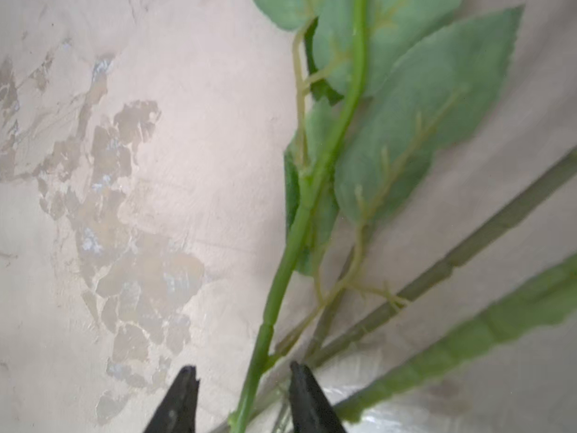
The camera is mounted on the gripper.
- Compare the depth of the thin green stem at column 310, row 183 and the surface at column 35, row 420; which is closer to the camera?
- The thin green stem at column 310, row 183.
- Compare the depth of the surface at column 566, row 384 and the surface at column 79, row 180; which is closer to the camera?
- The surface at column 566, row 384.
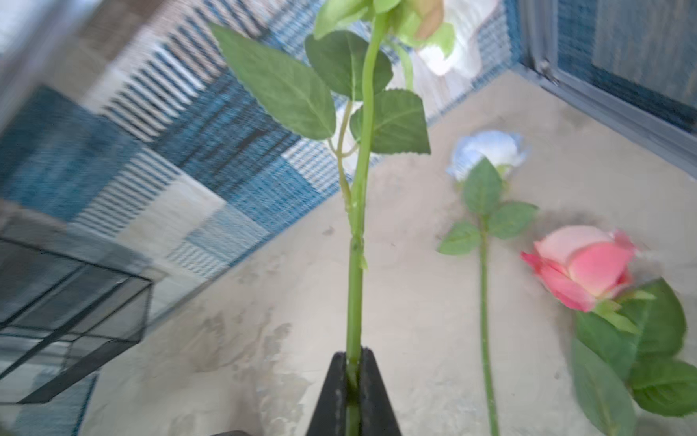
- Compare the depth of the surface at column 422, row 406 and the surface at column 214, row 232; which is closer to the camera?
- The surface at column 422, row 406.
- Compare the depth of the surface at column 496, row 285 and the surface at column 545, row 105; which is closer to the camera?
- The surface at column 496, row 285.
